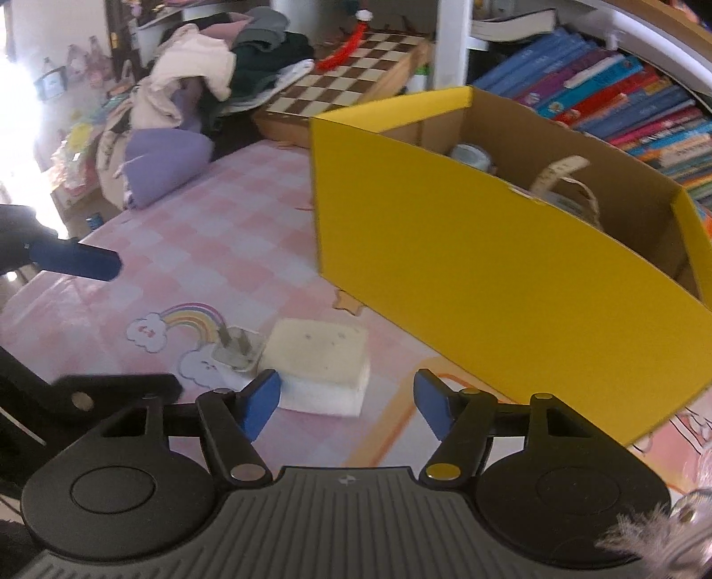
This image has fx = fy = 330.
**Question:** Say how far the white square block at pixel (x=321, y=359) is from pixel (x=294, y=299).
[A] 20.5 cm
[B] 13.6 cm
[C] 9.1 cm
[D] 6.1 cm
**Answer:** C

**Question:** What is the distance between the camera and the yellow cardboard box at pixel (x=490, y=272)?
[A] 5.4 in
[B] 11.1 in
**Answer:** A

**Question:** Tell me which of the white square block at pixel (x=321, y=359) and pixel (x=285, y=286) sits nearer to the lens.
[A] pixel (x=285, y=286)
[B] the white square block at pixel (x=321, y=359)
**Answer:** B

